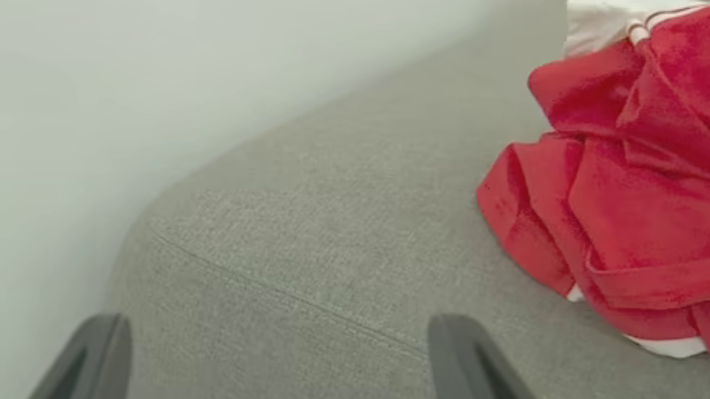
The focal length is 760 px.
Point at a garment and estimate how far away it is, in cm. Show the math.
Pixel: (669, 210)
Edge pixels: (689, 351), (706, 5)
Span in the image = sqrt((706 - 689)^2 + (351 - 5)^2) = 346 px
Physical span ≈ 15.7 cm
Depth = focal length * physical span / span in the image = 760 * 15.7 / 346 = 34.5 cm
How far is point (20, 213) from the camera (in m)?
0.563
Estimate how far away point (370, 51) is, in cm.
88.2
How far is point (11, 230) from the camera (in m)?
0.561
